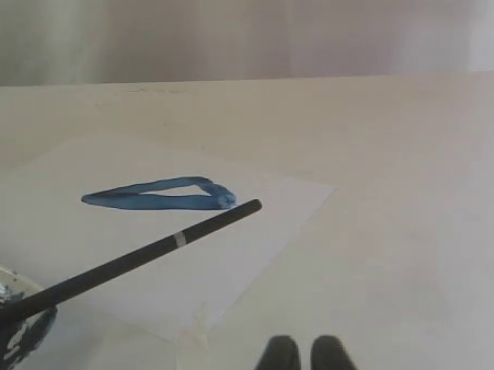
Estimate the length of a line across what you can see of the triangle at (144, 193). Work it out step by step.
Real size ≈ 13.4 cm
Endpoints: (87, 193), (233, 193)
Size in the image = 233 - 87 = 146 px
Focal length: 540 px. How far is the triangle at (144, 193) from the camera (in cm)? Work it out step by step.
Distance from the camera = focal length * real size / size in the image = 540 * 13.4 / 146 = 49.6 cm
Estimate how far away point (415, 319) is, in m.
0.347
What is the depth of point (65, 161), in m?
0.547
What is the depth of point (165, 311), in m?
0.362
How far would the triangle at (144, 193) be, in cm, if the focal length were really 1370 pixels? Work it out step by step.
Distance from the camera = focal length * real size / size in the image = 1370 * 13.4 / 146 = 125.7 cm
